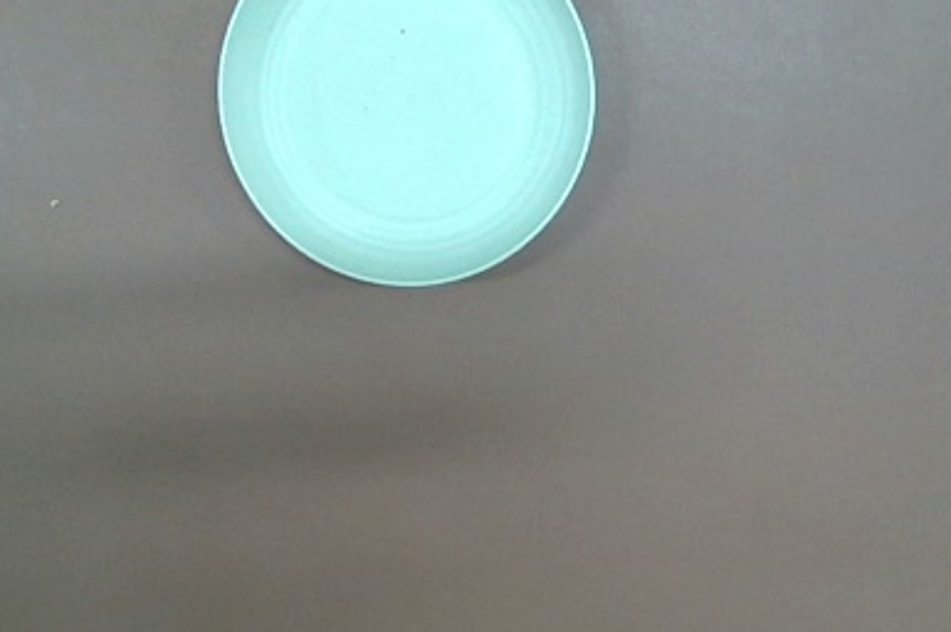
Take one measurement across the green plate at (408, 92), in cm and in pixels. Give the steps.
True size ≈ 22.6 cm
Edge pixels: (218, 93), (596, 93)
Apparent size = 596 - 218 = 378 px
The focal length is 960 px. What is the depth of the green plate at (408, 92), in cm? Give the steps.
Depth = focal length × true size / apparent size = 960 × 22.6 / 378 = 57.4 cm
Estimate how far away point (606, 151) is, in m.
0.593
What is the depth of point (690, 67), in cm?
58.1
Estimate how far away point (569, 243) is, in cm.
60.5
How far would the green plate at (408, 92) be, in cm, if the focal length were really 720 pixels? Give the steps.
Depth = focal length × true size / apparent size = 720 × 22.6 / 378 = 43.0 cm
